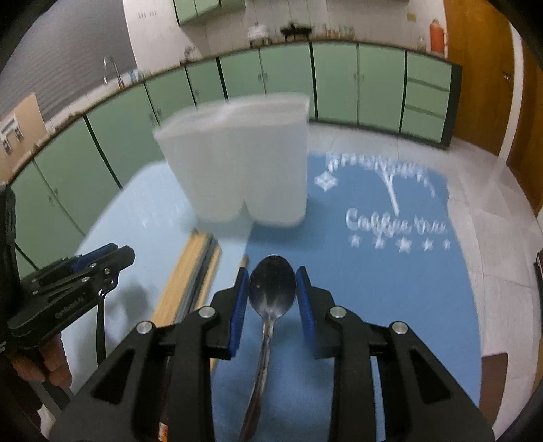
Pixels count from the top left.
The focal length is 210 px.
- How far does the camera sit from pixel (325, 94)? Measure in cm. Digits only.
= 142.8
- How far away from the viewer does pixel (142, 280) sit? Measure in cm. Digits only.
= 20.1
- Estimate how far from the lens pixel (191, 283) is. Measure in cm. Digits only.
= 19.1
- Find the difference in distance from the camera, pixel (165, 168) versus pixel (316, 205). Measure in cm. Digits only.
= 13.0
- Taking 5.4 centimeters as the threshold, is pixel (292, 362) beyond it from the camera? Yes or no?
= Yes
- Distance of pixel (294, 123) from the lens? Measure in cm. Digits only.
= 14.2
